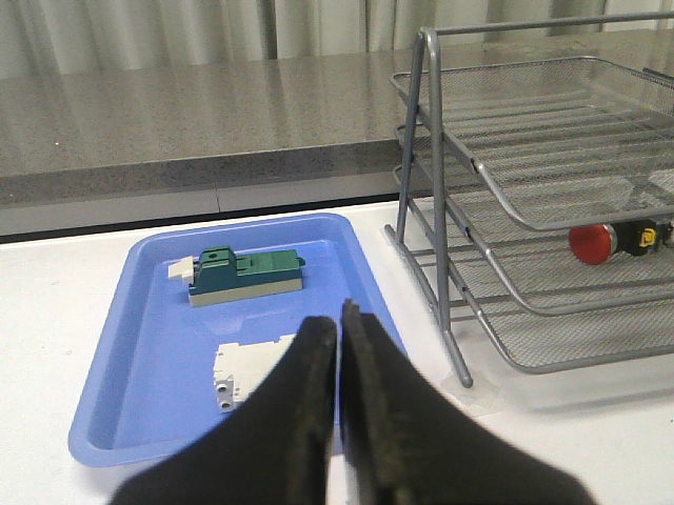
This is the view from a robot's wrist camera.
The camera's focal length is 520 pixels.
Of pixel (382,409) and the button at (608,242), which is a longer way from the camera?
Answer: button at (608,242)
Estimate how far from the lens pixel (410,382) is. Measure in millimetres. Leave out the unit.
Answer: 86
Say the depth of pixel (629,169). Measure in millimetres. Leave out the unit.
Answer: 461
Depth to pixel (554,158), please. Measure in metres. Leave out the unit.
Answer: 0.489
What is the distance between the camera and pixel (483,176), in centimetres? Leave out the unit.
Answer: 36.4
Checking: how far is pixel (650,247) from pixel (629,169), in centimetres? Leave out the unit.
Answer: 7.8
